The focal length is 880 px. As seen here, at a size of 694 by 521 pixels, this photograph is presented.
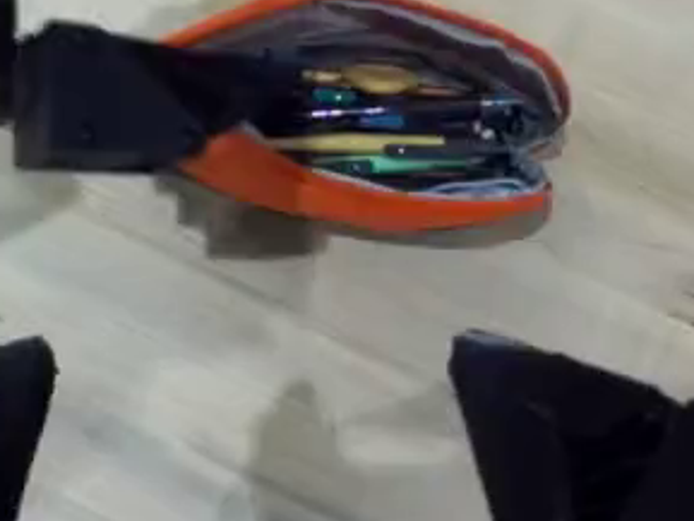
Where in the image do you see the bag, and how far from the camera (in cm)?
(356,200), 43.2 cm

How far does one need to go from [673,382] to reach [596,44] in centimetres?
18.9

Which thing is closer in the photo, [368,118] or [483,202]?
[483,202]

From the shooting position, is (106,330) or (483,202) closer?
(483,202)

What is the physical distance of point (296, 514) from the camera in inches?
18.73

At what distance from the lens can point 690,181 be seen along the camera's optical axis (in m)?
0.50

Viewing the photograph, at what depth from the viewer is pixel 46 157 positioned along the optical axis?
28.0 centimetres

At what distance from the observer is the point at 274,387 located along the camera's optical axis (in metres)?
0.48

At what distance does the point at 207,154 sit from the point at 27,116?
0.540 feet

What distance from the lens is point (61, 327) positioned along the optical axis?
0.49 meters

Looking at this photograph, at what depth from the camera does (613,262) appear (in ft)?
1.62

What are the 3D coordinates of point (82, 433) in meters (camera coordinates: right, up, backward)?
(-0.149, -0.098, -0.480)

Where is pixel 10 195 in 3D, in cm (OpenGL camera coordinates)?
(-19.6, 3.8, -49.6)

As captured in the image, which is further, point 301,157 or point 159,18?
point 159,18

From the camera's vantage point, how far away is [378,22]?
1.350 ft

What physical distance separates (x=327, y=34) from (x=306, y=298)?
0.475ft

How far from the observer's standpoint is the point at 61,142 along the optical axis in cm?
27.7

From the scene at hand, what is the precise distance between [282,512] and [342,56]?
0.24 m
